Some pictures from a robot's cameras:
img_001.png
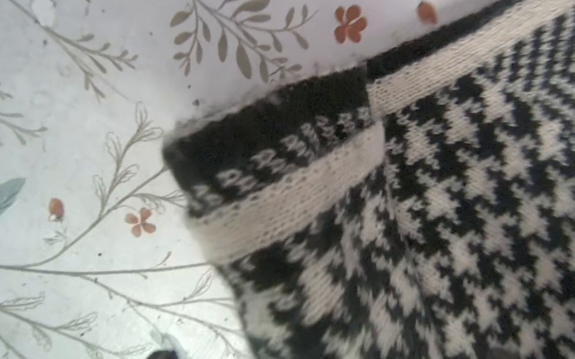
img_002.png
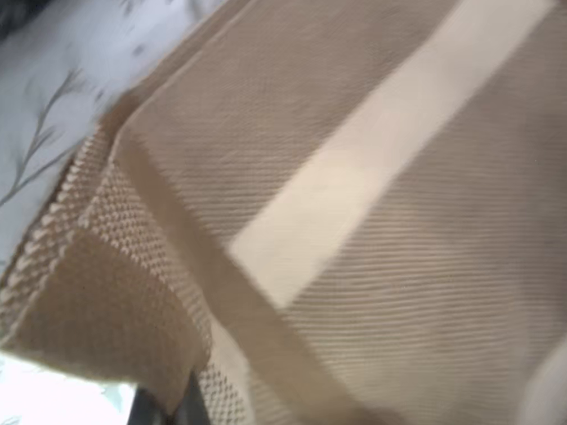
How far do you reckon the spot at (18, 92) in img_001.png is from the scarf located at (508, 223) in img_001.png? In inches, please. 8.7
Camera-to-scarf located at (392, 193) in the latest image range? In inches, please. 6.2
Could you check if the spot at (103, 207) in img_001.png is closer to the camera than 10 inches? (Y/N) Y.
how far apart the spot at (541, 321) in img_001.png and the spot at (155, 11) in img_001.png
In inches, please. 9.2
